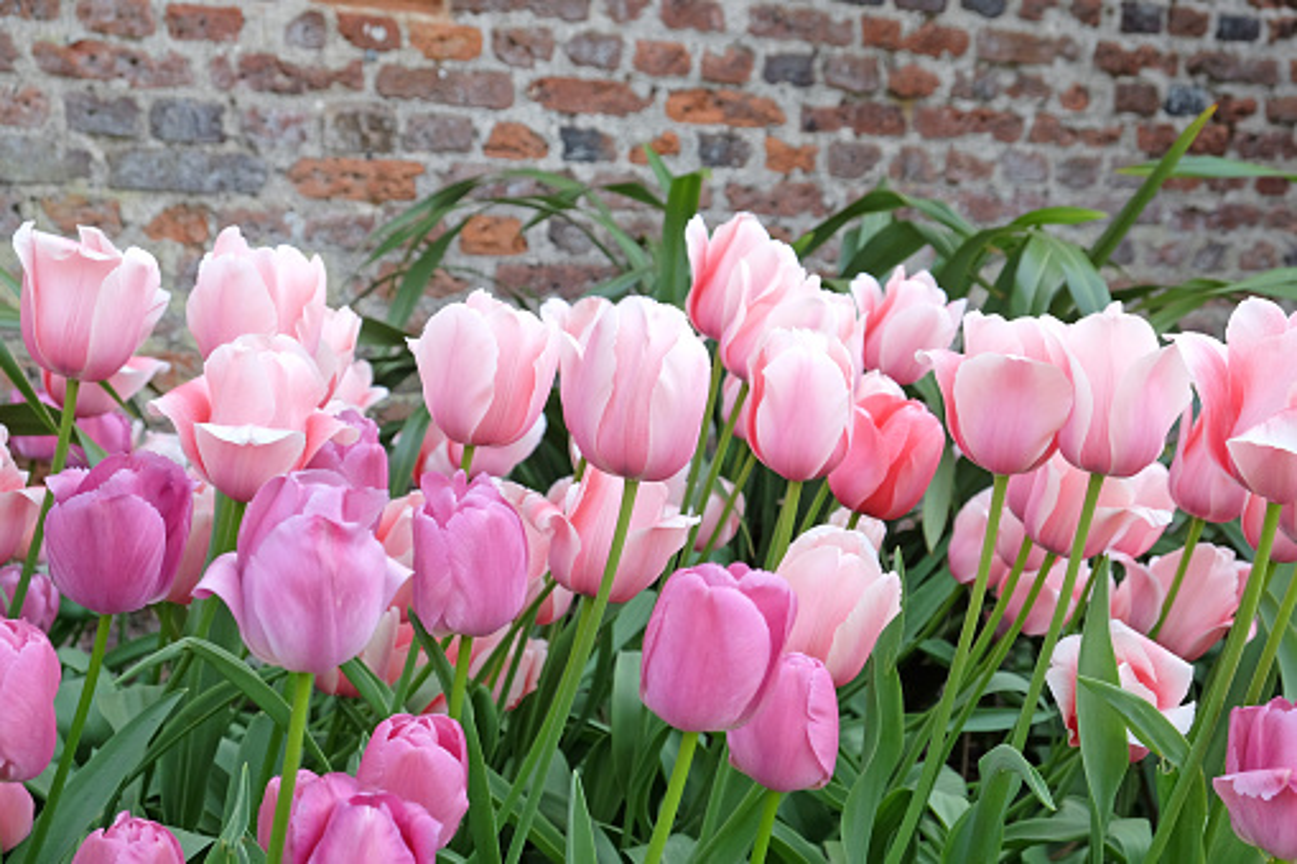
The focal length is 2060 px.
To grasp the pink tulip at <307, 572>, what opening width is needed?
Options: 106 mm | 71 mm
71 mm

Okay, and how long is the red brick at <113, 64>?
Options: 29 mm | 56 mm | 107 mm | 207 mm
207 mm

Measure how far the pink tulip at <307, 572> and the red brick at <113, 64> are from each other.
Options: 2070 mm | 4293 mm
2070 mm

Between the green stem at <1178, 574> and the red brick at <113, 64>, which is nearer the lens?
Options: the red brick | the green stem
the green stem

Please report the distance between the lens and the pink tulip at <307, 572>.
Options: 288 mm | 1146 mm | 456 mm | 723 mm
723 mm

